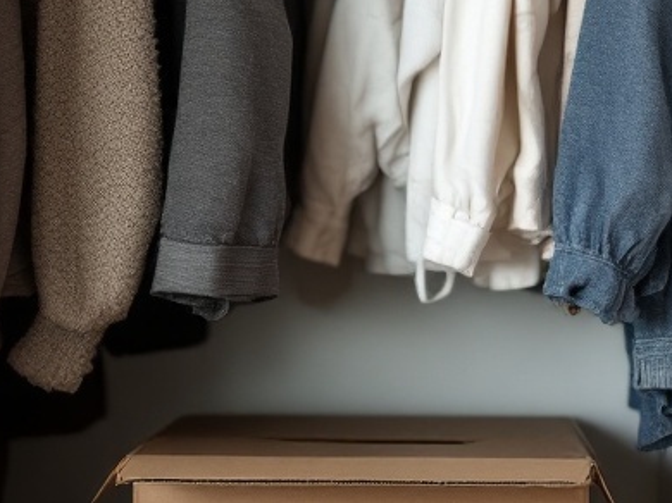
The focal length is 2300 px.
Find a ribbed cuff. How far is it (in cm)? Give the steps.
Position in the image: (214, 273)
Opposite edges: (155, 271), (278, 276)
Size in pixels = √((278 − 155)² + (276 − 271)²) = 123 px
Real size ≈ 8.8 cm
Depth = focal length × real size / size in pixels = 2300 × 8.8 / 123 = 164.6 cm
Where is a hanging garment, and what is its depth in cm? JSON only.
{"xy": [652, 37], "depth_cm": 169.5}
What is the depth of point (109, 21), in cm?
169.3
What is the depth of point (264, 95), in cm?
169.1
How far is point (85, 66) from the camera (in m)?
1.699
